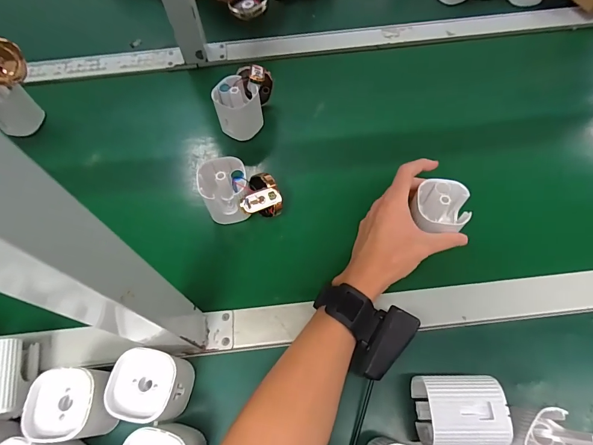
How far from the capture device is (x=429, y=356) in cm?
37.5

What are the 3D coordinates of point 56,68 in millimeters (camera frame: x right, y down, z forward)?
(-394, -252, 572)

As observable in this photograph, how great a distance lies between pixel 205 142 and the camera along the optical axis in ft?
2.160

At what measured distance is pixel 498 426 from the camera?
0.286m

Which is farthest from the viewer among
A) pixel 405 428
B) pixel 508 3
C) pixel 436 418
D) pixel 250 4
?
pixel 508 3

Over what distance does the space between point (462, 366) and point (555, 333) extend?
0.100 metres

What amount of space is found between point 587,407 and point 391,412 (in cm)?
18.2

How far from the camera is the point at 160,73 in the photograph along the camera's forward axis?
0.581 m

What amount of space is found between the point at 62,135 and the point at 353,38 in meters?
0.503

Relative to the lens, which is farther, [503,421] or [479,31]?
[479,31]

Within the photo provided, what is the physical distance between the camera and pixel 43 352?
369mm

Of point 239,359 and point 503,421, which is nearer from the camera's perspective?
point 503,421

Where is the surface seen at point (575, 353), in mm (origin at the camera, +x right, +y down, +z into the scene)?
(281, 132, 362)

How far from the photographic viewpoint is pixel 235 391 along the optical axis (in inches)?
13.87

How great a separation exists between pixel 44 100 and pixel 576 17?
873 mm

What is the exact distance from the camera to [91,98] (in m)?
0.572

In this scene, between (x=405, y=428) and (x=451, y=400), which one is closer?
(x=451, y=400)

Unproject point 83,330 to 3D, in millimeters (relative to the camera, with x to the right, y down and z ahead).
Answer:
(-224, 113, 373)

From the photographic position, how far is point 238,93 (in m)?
0.458

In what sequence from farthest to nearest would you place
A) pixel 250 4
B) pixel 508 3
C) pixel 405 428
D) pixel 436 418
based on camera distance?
pixel 508 3, pixel 250 4, pixel 405 428, pixel 436 418

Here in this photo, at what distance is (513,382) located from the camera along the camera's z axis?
355 mm

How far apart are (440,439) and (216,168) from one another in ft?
1.130

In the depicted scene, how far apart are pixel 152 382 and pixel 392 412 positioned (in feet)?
0.753
